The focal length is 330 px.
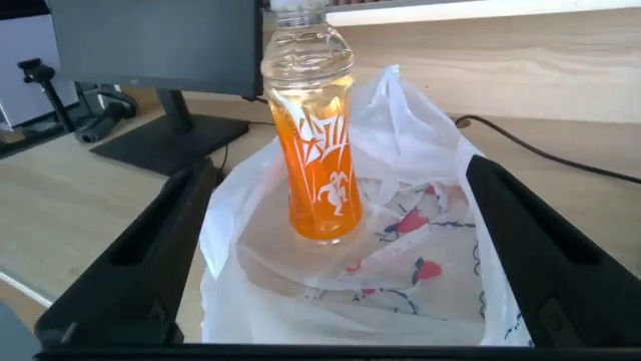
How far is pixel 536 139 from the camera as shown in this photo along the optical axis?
1.397ft

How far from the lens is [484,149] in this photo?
0.413m

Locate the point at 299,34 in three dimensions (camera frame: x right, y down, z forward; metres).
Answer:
(-0.013, -0.090, 0.204)

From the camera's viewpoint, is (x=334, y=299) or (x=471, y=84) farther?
(x=471, y=84)

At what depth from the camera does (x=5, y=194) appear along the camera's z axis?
0.455 m

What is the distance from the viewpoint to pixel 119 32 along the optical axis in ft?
1.580

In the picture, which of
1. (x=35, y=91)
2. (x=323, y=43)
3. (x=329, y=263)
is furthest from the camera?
(x=35, y=91)

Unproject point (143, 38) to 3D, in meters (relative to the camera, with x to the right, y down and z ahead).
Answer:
(-0.247, -0.196, 0.454)

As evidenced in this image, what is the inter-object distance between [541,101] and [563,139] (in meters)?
0.078

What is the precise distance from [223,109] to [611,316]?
650 millimetres

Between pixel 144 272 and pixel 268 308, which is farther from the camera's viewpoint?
pixel 268 308

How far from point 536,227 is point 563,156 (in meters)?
0.380

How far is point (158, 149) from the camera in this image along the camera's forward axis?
19.99 inches

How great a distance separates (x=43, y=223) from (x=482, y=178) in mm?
470

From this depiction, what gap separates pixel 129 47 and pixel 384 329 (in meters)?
0.509

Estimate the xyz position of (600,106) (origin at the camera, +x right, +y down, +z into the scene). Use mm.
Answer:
(381, -98, 442)

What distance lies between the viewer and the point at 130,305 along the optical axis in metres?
0.065

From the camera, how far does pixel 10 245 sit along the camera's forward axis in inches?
13.84

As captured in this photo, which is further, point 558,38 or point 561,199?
point 558,38

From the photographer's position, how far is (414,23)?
48.3 cm

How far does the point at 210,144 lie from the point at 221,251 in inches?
12.46

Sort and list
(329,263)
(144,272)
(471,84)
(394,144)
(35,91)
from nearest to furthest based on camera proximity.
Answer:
1. (144,272)
2. (329,263)
3. (394,144)
4. (471,84)
5. (35,91)

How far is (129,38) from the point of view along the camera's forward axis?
47.1 centimetres
